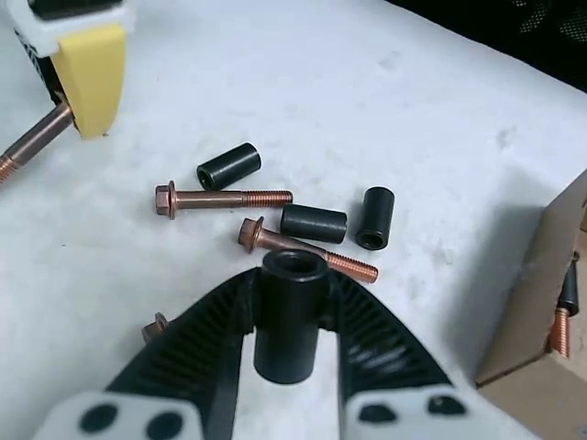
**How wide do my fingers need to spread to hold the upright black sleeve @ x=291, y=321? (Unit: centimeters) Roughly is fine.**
A grasp on the upright black sleeve @ x=291, y=321 requires a jaw opening of about 2 centimeters.

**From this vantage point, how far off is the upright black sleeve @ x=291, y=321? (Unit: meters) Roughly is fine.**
Along the camera's viewing axis, the upright black sleeve @ x=291, y=321 is 0.12 meters out.

